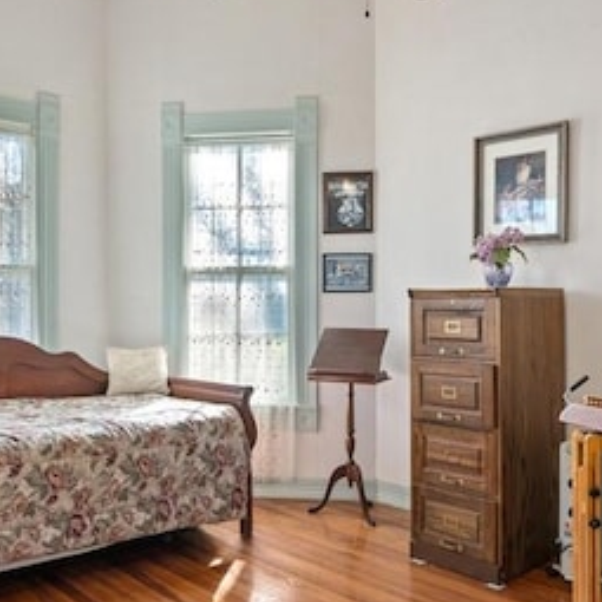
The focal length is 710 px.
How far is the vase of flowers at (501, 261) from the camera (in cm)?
327.1
